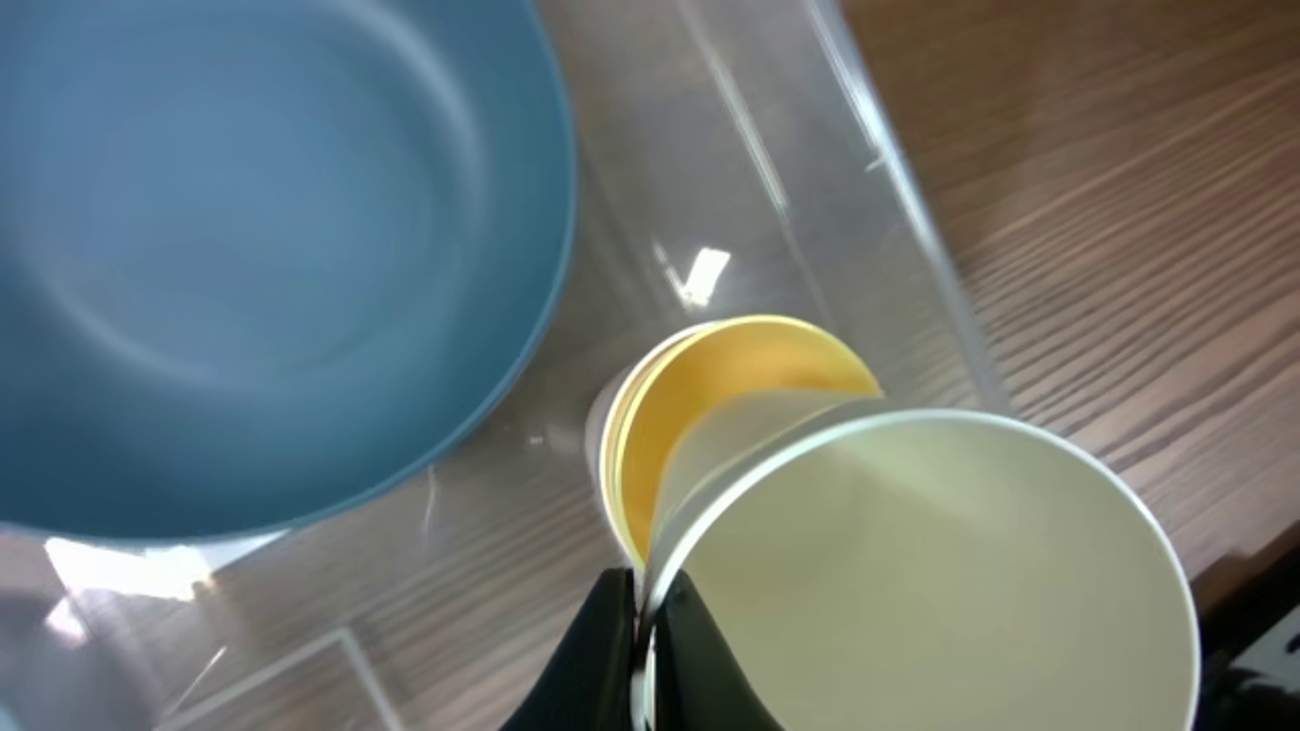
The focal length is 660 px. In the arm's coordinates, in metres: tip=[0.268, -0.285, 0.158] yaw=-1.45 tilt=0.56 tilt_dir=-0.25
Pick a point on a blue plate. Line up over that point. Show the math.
Blue plate: pixel (287, 161)
Where the gripper would land: (551, 480)
Offset right in the picture: about -0.092 m
Offset up in the picture: about 0.109 m
Picture right, in the arm's axes = (cos(yaw), sin(yaw)) = (cos(-1.45), sin(-1.45)) = (0.121, -0.993)
Picture up, in the arm's axes = (-sin(yaw), cos(yaw)) = (0.993, 0.121)
Move = offset right * picture right + offset up * picture up = -0.092 * (0.121, -0.993) + 0.109 * (0.993, 0.121) = (0.097, 0.105) m
Goal = tip + move = (0.268, -0.285) + (0.097, 0.105) = (0.365, -0.180) m
Distance to move = sqrt(0.097^2 + 0.105^2) = 0.143 m
Lined up to begin with (within 0.02 m)? 0.143 >= 0.02, so no
